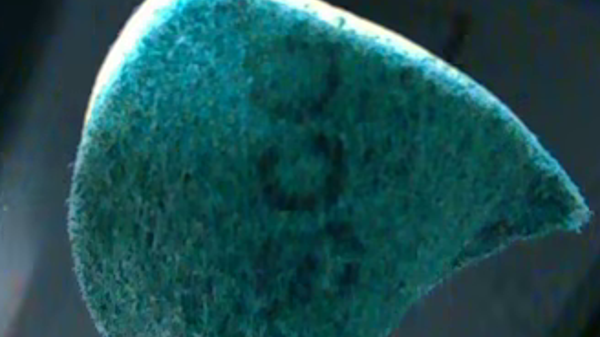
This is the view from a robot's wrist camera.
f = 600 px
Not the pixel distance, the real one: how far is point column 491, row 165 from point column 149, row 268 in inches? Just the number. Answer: 1.6
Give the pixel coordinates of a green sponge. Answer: column 291, row 226
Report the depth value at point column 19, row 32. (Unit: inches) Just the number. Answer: 6.0
